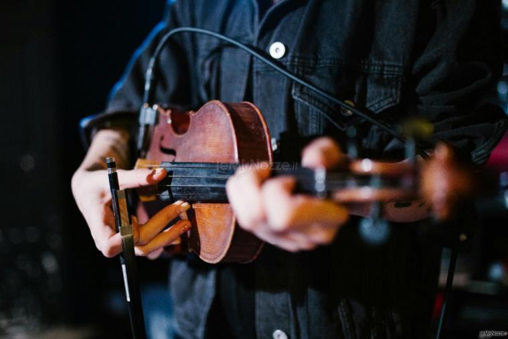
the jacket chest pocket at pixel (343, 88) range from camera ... 90 centimetres
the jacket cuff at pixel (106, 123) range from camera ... 111 centimetres
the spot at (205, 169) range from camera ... 79 centimetres
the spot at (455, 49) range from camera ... 85 centimetres
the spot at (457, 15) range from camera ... 86 centimetres
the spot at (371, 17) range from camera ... 91 centimetres
